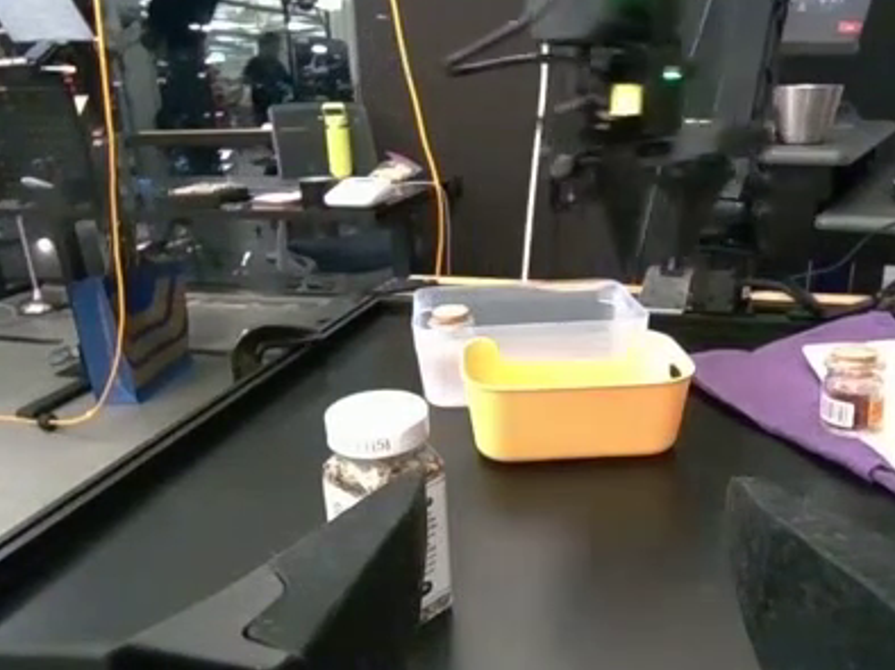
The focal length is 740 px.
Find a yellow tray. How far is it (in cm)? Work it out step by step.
Position in the image: (559, 409)
Endpoints: (469, 401), (687, 392)
Size in pixels = sqrt((687 - 469)**2 + (401 - 392)**2) = 218 px
Physical size ~ 14.2 cm
Depth = focal length * physical size / size in pixels = 740 * 14.2 / 218 = 48.2 cm
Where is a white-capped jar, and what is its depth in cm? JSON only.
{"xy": [378, 421], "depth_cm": 31.5}
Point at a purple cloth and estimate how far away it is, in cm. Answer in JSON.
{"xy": [762, 382], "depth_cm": 59.4}
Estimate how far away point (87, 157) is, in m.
2.23
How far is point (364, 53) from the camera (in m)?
2.45
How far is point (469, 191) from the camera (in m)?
2.36
